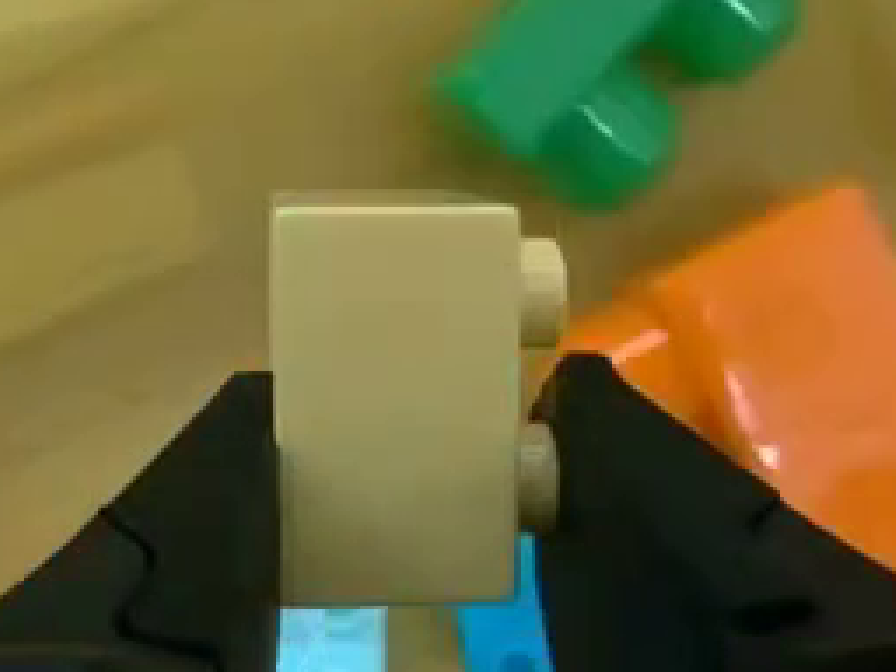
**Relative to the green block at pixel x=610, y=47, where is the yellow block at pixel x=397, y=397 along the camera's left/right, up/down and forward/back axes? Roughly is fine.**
Left 5 cm; down 4 cm; back 10 cm

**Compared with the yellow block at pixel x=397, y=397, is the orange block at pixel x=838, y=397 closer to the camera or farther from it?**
Farther

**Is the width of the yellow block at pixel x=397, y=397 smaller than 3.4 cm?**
Yes

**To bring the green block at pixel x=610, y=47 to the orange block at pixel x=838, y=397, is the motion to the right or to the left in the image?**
Right

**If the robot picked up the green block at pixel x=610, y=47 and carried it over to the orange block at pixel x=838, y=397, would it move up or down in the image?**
Down

